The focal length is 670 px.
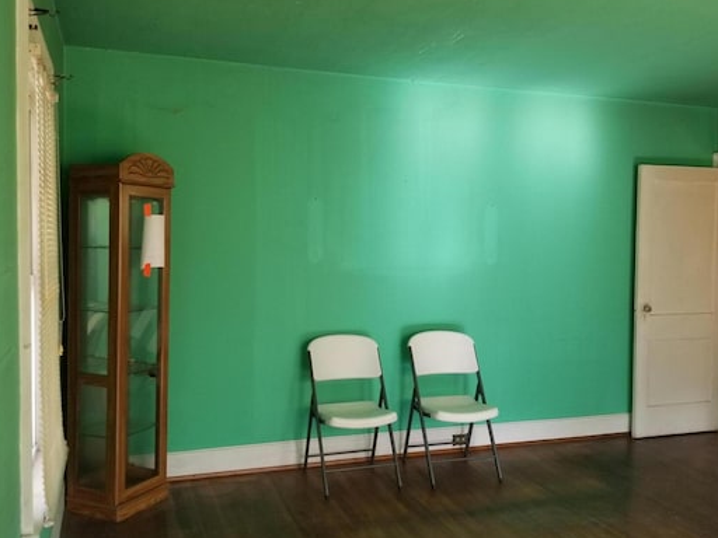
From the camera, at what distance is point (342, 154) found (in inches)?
165

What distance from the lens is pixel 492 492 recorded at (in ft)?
12.6

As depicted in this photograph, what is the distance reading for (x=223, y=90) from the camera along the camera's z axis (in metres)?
3.94

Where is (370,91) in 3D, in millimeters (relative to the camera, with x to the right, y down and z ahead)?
(76, -1116, 4235)

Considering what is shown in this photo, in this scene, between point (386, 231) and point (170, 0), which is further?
point (386, 231)

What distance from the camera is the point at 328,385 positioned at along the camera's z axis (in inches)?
166

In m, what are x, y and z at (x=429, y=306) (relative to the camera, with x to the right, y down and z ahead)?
(0.47, 0.24, 4.44)

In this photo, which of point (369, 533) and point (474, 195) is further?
point (474, 195)

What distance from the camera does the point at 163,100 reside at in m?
3.84

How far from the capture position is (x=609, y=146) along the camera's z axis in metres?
4.81

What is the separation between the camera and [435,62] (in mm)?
3839

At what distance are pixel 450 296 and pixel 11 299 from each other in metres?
3.12

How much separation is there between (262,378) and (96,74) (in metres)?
1.97

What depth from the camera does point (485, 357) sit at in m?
4.59

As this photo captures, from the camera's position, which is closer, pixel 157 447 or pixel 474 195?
pixel 157 447

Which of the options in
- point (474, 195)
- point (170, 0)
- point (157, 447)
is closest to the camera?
point (170, 0)

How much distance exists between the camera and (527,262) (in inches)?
183

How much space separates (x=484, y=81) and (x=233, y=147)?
165 centimetres

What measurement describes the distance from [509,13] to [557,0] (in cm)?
24

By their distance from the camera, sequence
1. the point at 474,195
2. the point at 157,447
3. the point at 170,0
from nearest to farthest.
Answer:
the point at 170,0 < the point at 157,447 < the point at 474,195

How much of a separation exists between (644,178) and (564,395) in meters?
1.66

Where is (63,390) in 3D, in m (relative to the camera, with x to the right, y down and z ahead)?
(-1.56, 0.64, 3.60)

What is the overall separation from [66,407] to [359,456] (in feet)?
5.79
